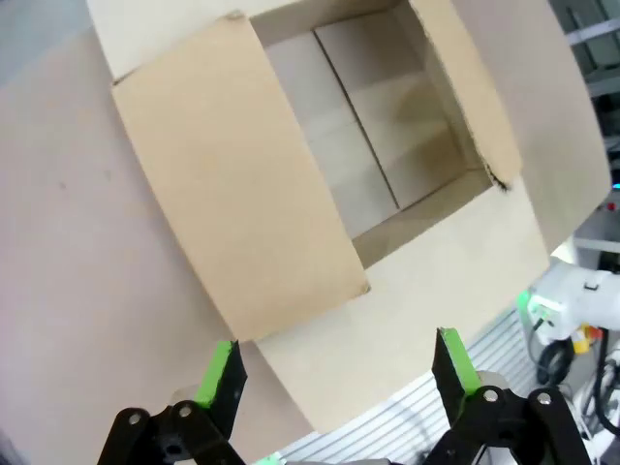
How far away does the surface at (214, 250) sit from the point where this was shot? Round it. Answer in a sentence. The z-distance from the camera to the surface at (214, 250) is 26 cm.
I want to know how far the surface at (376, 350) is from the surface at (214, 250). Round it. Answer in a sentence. Measured in 3D, the distance from the surface at (376, 350) to the surface at (214, 250) is 18 cm.
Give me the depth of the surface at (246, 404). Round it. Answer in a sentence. Seen from the camera, the surface at (246, 404) lies at a depth of 40 cm.
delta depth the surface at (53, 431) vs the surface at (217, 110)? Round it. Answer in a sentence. Compared with the surface at (217, 110), the surface at (53, 431) is farther from the lens by 9 cm.
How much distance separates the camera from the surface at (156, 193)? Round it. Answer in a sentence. The distance between the lens and the surface at (156, 193) is 26 cm.
